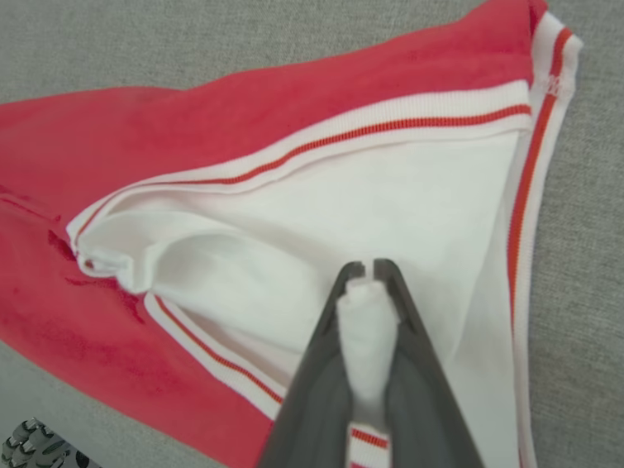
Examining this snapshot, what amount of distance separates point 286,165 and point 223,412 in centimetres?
10.3

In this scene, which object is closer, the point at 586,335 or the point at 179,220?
the point at 586,335

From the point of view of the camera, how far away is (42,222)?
219 mm

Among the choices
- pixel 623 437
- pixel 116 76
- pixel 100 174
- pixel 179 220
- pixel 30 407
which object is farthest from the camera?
pixel 30 407

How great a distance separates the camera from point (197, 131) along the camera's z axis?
6.92 inches

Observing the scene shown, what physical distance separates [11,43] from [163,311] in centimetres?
24.0

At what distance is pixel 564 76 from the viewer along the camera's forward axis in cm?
12.4

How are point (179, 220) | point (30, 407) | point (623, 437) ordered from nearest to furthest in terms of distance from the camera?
point (623, 437)
point (179, 220)
point (30, 407)

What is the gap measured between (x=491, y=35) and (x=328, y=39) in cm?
7.3

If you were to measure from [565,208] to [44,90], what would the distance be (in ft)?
0.94

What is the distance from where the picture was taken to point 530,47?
0.393 ft

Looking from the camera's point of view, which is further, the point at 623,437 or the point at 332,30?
the point at 332,30

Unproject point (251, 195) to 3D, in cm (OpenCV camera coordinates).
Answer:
(-2.3, -1.5, 16.0)

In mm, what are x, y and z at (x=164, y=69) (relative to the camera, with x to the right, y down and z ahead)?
(-73, -82, 212)

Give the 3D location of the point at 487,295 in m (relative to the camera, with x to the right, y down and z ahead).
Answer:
(0.055, 0.019, 0.123)

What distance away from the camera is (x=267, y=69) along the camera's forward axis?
0.17m

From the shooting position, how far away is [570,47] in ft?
0.40

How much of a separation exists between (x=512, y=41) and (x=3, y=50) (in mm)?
321

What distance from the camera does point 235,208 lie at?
0.16 metres

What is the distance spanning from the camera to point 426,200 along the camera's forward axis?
131 mm

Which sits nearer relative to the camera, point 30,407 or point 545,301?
point 545,301

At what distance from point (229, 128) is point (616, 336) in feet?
0.51

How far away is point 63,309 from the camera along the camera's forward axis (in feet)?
0.73
